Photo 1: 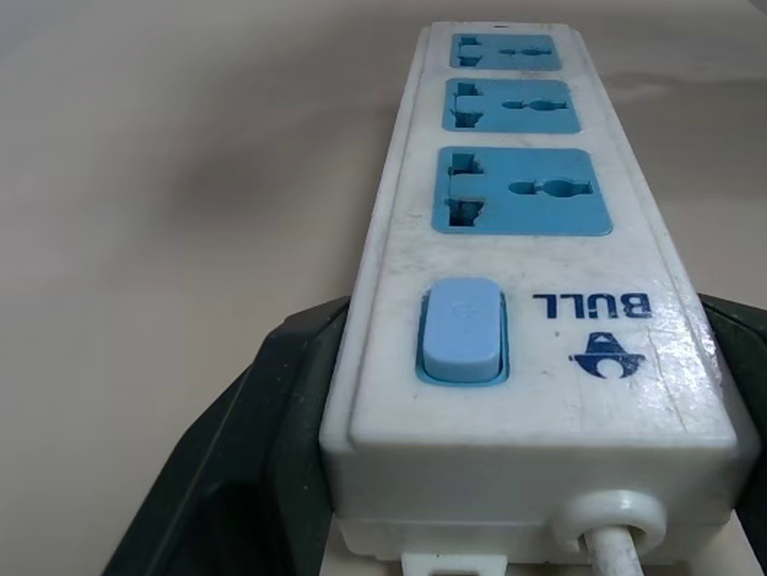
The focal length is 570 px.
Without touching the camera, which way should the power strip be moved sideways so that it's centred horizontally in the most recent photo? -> Left.
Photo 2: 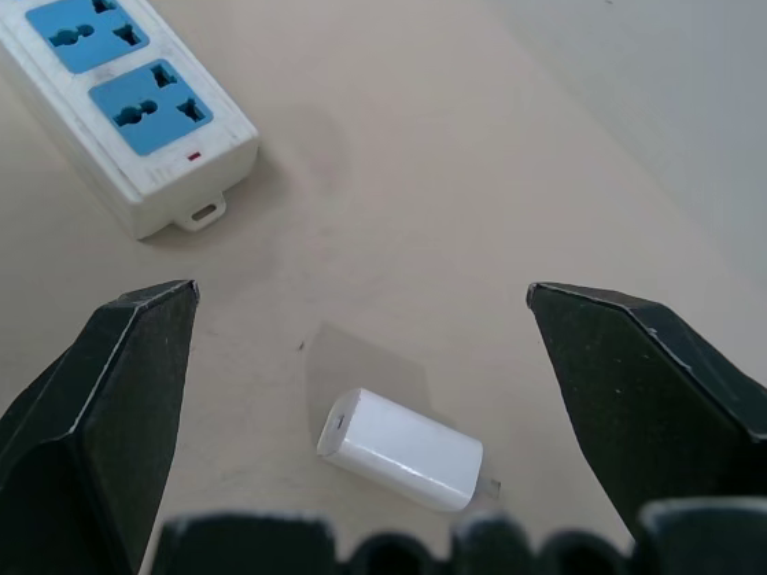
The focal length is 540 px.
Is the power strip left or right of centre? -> Left.
